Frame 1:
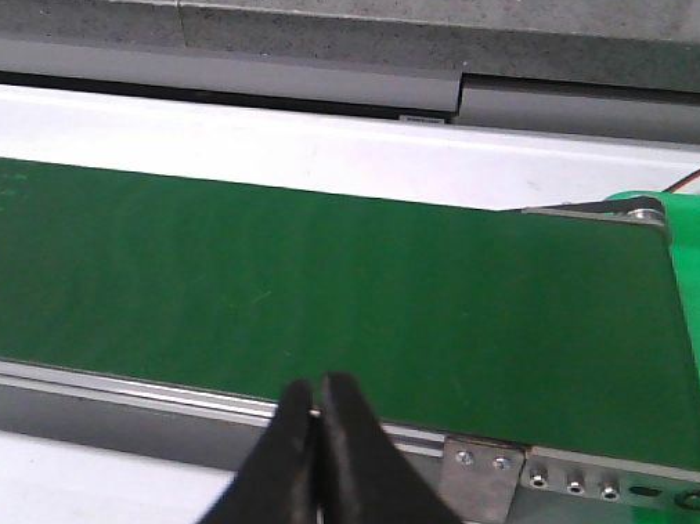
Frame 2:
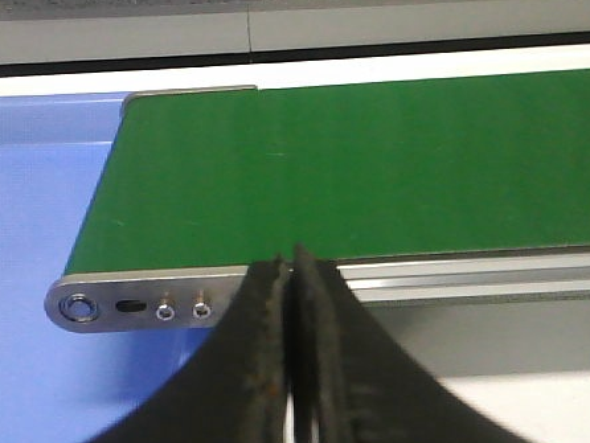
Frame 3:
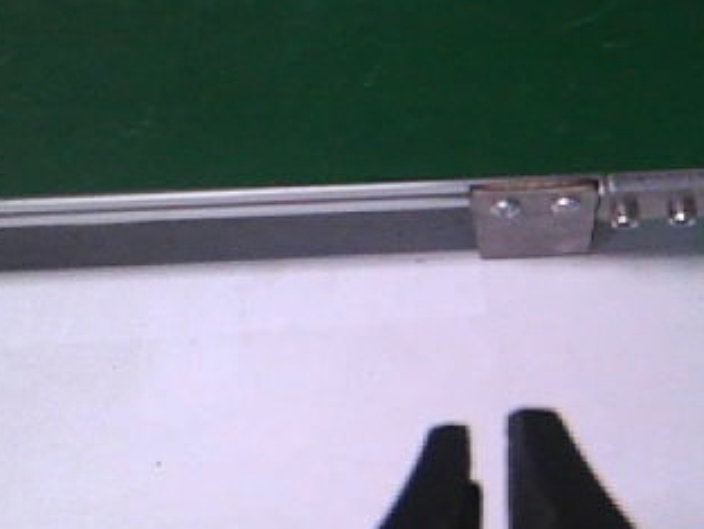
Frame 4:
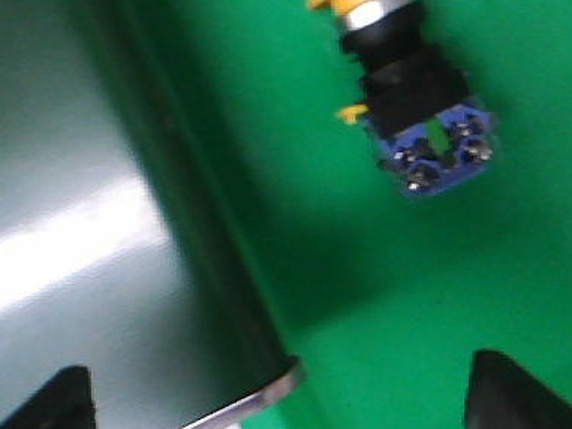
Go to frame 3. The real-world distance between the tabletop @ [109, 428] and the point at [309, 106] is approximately 0.118m.
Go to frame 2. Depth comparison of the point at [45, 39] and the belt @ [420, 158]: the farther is the point at [45, 39].
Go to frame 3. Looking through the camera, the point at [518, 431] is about 0.111m away.
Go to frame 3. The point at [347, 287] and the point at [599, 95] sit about 0.101m from each other.
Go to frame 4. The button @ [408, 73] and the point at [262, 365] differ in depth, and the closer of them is the point at [262, 365].
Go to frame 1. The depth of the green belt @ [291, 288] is 0.354m.
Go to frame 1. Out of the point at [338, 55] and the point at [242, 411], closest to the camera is the point at [242, 411].
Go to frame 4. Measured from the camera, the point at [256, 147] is 0.259m away.
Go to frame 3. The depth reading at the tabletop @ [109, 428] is 0.341m.
